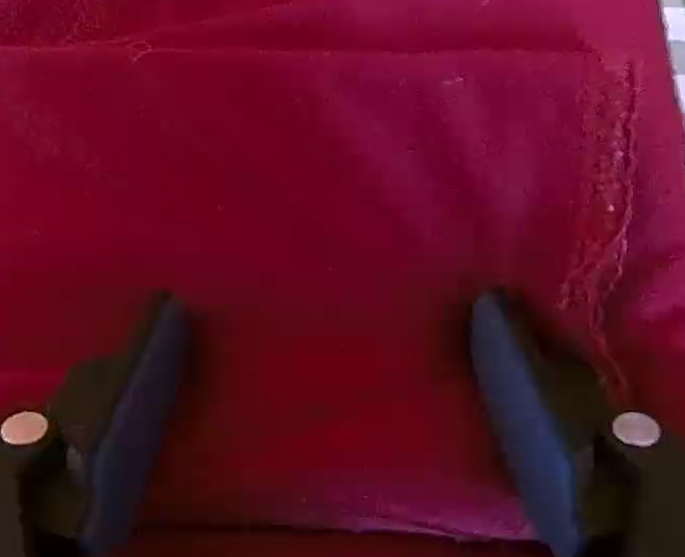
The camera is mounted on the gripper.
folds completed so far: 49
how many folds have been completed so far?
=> 49 folds have been completed so far.
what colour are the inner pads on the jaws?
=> dark blue
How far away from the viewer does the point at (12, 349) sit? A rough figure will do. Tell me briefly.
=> I'd say 12 cm.
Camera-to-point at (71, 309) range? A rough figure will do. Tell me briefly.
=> 12 cm, roughly.
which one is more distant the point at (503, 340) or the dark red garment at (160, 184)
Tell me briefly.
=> The dark red garment at (160, 184), by depth.
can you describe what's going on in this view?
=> a two-jawed gripper is pointed at a piece of deep red fabric that fills most of the view. the fabric looks layered or folded, with a rough stitched seam and loose threads near the right side. a bit of a pale checked surface peeks out at the top right corner.
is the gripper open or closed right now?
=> it's open
